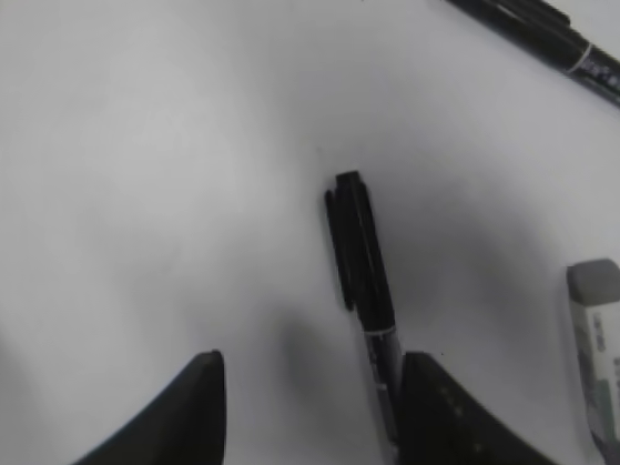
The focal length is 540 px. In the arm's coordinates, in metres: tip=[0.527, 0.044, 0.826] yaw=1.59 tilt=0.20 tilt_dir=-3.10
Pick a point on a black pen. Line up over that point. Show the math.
Black pen: at (532, 22)
Where the gripper would land: (308, 314)
Error right in the image ≈ 0.065 m
Error up in the image ≈ 0.089 m
Image right, in the arm's axes = (cos(yaw), sin(yaw)) = (cos(1.59), sin(1.59)) = (-0.019, 1.000)
Image up, in the arm's axes = (-sin(yaw), cos(yaw)) = (-1.000, -0.019)
Move = error right × image right + error up × image up = 0.065 × (-0.019, 1.000) + 0.089 × (-1.000, -0.019) = (-0.090, 0.063) m
New position = tip + move = (0.527, 0.044) + (-0.090, 0.063) = (0.437, 0.107) m
Length of the move = √((-0.090)² + 0.063²) = 0.110 m
Already lined up (within 0.02 m)? 0.110 ≥ 0.02, so no
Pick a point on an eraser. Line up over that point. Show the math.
Eraser: at (603, 307)
Where the gripper would land: (308, 314)
Error right in the image ≈ 0.094 m
Error up in the image ≈ 0.003 m
Image right, in the arm's axes = (cos(yaw), sin(yaw)) = (cos(1.59), sin(1.59)) = (-0.019, 1.000)
Image up, in the arm's axes = (-sin(yaw), cos(yaw)) = (-1.000, -0.019)
Move = error right × image right + error up × image up = 0.094 × (-0.019, 1.000) + 0.003 × (-1.000, -0.019) = (-0.005, 0.094) m
New position = tip + move = (0.527, 0.044) + (-0.005, 0.094) = (0.522, 0.138) m
Length of the move = √((-0.005)² + 0.094²) = 0.094 m
Already lined up (within 0.02 m)? 0.094 ≥ 0.02, so no
